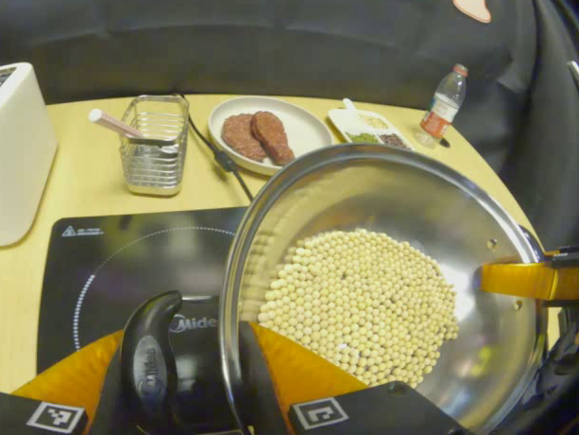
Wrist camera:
the spot at pixel [145, 124] distance to camera = 14.6 in.
the spot at pixel [384, 52] distance from viewpoint = 23.2 in.
real distance the spot at pixel [199, 70] to the spot at pixel [325, 26] = 11.1 in.
farther item, the spot at pixel [84, 311] vs the spot at pixel [325, 26] = The spot at pixel [325, 26].
deeper object, the spot at pixel [192, 179] vs the spot at pixel [129, 342] = The spot at pixel [192, 179].
distance the spot at pixel [192, 179] to the spot at pixel [84, 311] = 10.3 in.
real distance the spot at pixel [129, 342] to the spot at pixel [145, 124] = 14.5 in.
